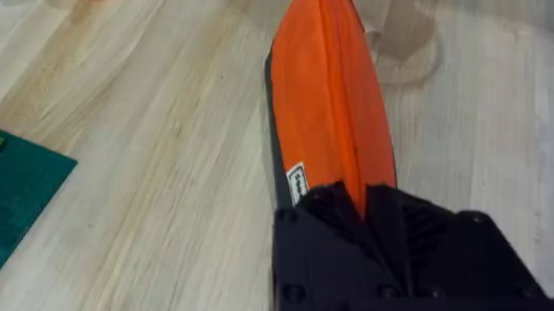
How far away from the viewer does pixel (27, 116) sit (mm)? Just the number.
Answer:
336
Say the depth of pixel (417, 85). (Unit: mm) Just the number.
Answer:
342
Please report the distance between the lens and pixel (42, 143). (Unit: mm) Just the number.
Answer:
322
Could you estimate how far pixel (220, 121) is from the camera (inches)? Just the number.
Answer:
12.9
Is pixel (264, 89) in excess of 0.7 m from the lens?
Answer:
Nope.
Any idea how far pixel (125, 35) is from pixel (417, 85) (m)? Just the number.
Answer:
0.285
